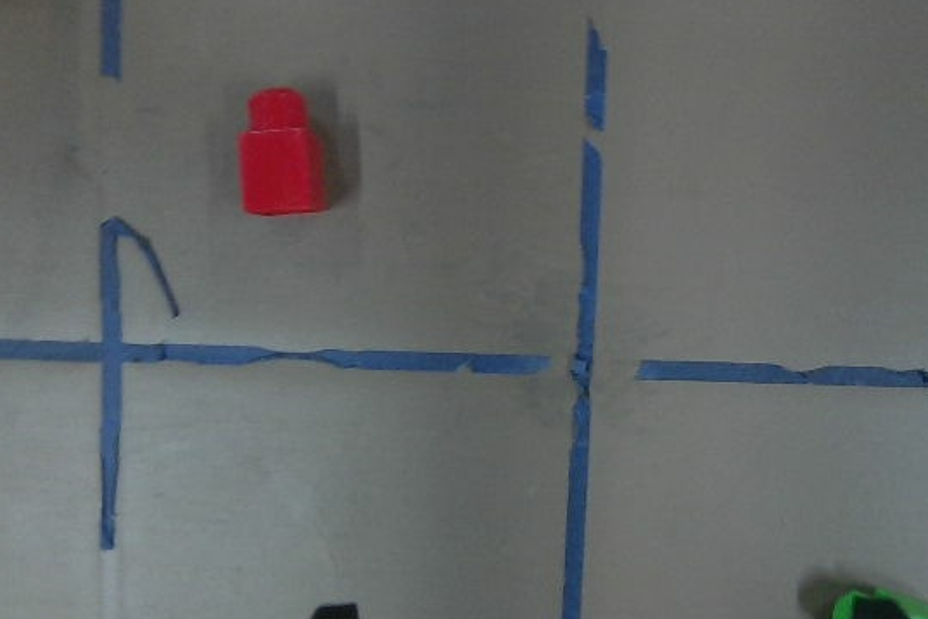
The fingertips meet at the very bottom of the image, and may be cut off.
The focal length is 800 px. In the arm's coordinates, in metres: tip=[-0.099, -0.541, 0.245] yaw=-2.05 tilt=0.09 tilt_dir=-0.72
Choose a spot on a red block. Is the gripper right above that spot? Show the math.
Red block: pixel (279, 147)
Going straight down, the gripper lands at: (556, 428)
Gap right in the picture ≈ -0.126 m
Gap up in the picture ≈ 0.138 m
Picture right, in the arm's axes = (cos(yaw), sin(yaw)) = (cos(-2.05), sin(-2.05)) = (-0.461, -0.887)
Picture up, in the arm's axes = (-sin(yaw), cos(yaw)) = (0.887, -0.461)
Move = gap right × picture right + gap up × picture up = -0.126 × (-0.461, -0.887) + 0.138 × (0.887, -0.461) = (0.180, 0.048) m
Goal = tip + move = (-0.099, -0.541) + (0.180, 0.048) = (0.081, -0.493) m
Distance to move = √(0.180² + 0.048²) = 0.186 m
Lined up (within 0.02 m)? 0.186 ≥ 0.02, so no
